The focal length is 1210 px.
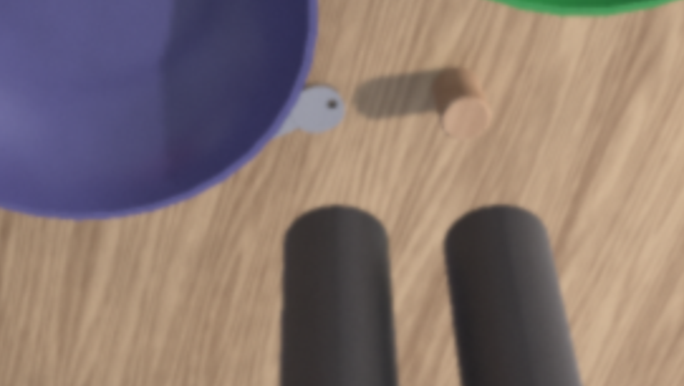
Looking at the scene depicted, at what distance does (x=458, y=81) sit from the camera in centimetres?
42.8

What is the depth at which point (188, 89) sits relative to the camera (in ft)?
1.386

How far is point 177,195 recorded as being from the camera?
417 mm

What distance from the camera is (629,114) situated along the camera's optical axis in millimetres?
456

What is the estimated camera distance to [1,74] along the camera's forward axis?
417 mm

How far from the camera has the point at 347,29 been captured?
1.395 ft

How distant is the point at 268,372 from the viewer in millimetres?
516

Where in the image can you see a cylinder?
(460, 104)

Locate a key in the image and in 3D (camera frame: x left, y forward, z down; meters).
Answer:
(314, 109), at (0.010, 0.439, -0.030)
